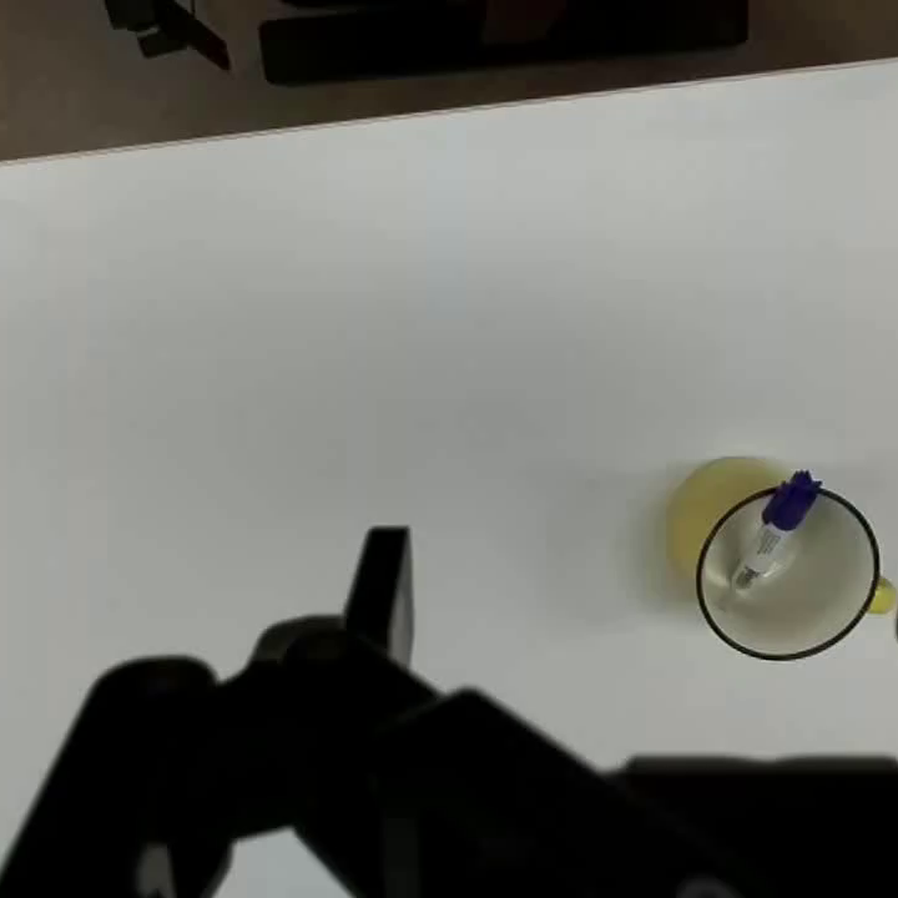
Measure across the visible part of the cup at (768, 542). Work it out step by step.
Actual size ≈ 11.8 cm
Edges: (719, 459), (829, 645)
Size in pixels = √((829 - 719)² + (645 - 459)²) = 216 px
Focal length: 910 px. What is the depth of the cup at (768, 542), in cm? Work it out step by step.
Distance from the camera = focal length · actual size / size in pixels = 910 · 11.8 / 216 = 49.7 cm
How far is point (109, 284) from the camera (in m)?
0.503
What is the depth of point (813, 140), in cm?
50.3
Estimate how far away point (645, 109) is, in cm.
49.4
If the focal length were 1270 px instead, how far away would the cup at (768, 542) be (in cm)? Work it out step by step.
Distance from the camera = focal length · actual size / size in pixels = 1270 · 11.8 / 216 = 69.4 cm
